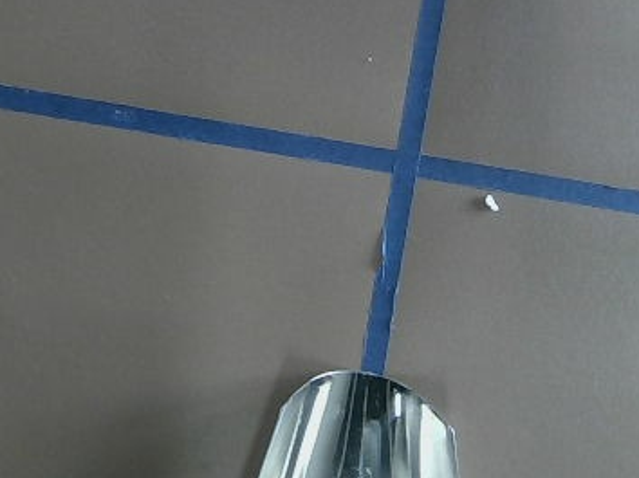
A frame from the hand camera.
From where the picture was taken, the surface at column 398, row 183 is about 0.352 m away.
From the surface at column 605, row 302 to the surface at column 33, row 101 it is 0.255 m.
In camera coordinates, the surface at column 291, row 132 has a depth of 0.348 m.
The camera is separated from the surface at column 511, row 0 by 0.353 m.
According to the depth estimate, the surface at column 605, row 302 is 0.359 m from the camera.
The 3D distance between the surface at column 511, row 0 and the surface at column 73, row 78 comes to 0.188 m.
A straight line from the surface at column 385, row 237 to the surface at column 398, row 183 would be 0.023 m long.
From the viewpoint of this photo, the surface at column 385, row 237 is 0.352 m away.
